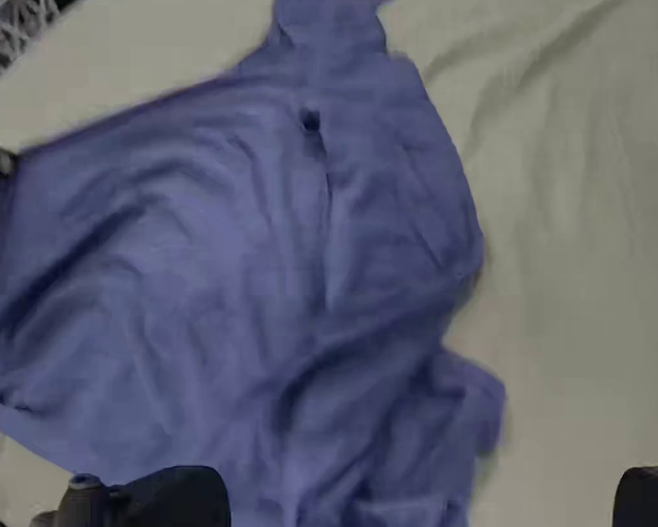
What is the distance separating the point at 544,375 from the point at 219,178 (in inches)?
9.76

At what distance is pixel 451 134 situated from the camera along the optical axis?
252mm

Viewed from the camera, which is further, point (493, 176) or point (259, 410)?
point (493, 176)

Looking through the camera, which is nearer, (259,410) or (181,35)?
(259,410)

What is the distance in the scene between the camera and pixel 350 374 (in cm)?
18.4

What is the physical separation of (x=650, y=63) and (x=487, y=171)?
0.320 m

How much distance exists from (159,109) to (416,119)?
250 millimetres

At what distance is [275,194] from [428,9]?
1.057 ft

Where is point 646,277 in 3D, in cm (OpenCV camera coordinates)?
(19.9, 0.5, 17.2)

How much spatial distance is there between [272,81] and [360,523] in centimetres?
33.6

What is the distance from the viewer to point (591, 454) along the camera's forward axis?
0.453ft

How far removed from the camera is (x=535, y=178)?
0.222 metres

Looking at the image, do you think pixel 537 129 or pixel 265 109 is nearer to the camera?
pixel 537 129

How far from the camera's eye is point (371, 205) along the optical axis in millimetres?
221

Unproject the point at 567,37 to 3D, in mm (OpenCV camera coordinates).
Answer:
(253, -273, 309)

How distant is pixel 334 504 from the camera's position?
0.504 ft

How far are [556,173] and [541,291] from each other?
0.097 m

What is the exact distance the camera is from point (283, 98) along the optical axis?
0.293m

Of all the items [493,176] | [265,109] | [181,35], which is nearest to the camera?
[493,176]

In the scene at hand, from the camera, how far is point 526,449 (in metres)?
0.149

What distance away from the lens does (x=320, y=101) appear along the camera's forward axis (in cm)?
28.1

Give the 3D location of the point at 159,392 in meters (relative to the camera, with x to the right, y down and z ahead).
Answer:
(-0.099, 0.069, 0.190)

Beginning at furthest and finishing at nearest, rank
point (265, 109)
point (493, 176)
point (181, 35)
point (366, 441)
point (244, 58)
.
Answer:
point (181, 35) → point (244, 58) → point (265, 109) → point (493, 176) → point (366, 441)
